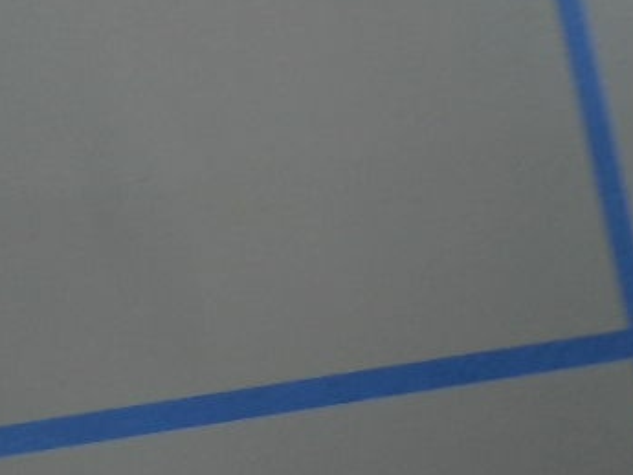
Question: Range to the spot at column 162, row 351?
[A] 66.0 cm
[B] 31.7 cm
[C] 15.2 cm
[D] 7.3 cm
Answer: [B]

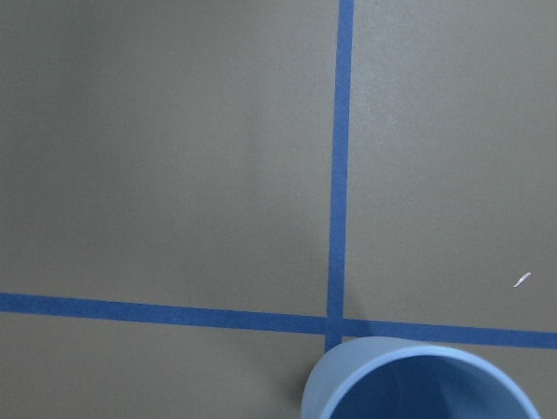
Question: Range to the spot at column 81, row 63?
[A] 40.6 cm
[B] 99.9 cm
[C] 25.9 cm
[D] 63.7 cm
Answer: [C]

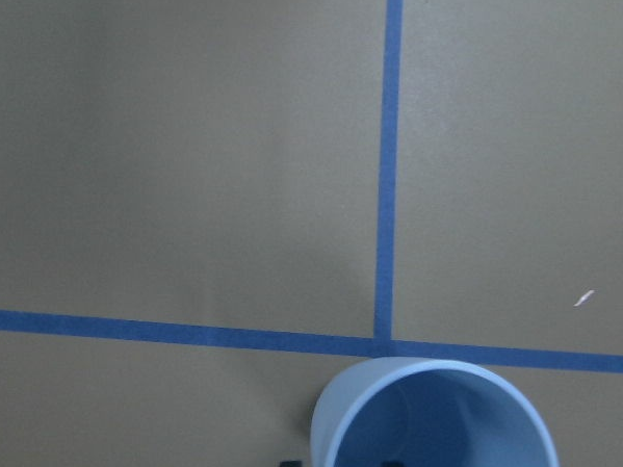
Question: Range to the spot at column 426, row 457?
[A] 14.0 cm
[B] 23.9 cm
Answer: [B]

